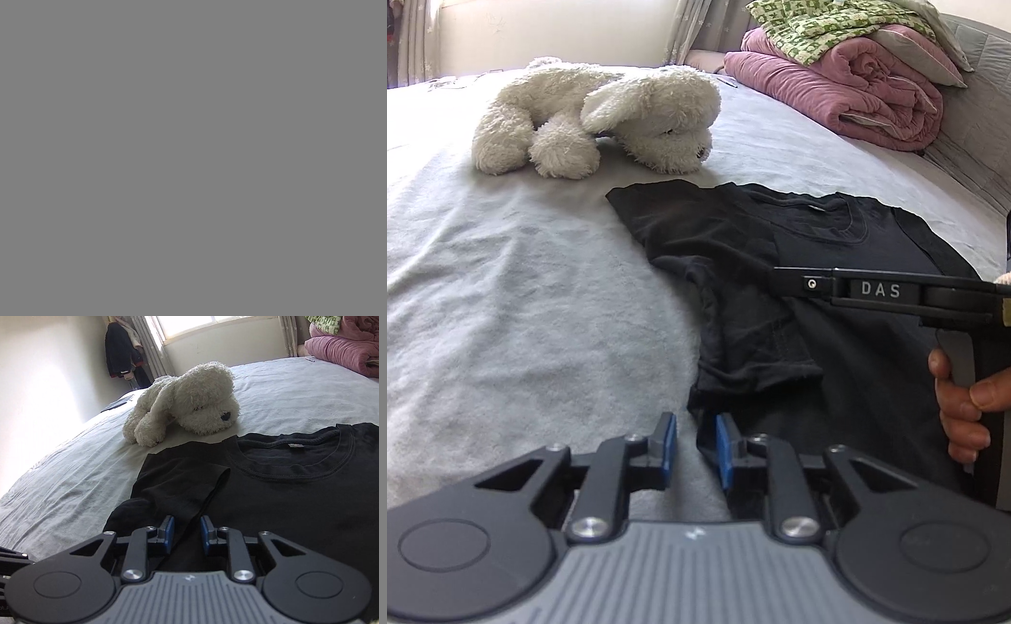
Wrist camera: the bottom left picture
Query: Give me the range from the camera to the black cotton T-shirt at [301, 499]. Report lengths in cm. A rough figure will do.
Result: 14 centimetres
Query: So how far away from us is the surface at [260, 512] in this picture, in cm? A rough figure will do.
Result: 15 centimetres
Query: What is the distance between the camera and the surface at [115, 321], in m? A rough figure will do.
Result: 1.69 metres
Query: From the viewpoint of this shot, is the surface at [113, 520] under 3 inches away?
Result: nope
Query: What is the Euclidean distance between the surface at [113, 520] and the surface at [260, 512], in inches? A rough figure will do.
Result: 5 inches
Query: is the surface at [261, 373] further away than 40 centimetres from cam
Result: yep
